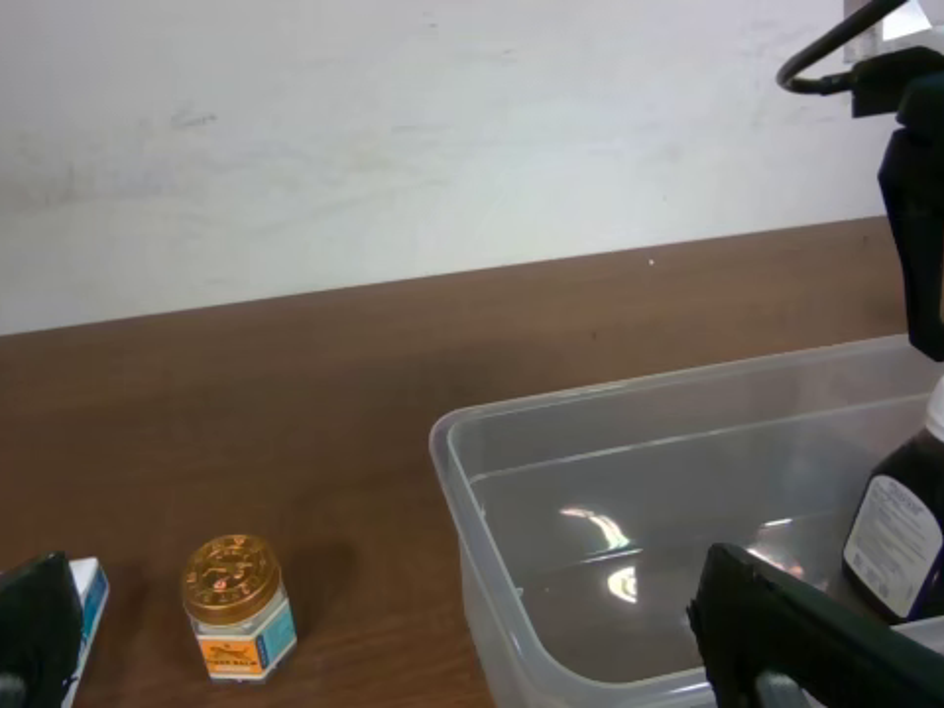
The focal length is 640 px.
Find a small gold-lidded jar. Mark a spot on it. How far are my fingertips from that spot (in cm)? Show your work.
Where the fingertips would meet: pixel (387, 581), depth: about 9.5 cm
Small gold-lidded jar: pixel (236, 600), depth: about 24.6 cm
Forward = object depth - fingertip depth = 24.6 - 9.5 = 15.1 cm
Right of the fingertips: about -6.0 cm
Down from the fingertips: about 6.1 cm
Distance = sqrt(forward^2 + right^2 + down^2) = sqrt(15.1^2 + (-6.0)^2 + 6.1^2) = 17.4 cm
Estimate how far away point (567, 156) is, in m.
0.613
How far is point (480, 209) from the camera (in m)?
0.620
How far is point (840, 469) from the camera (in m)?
0.312
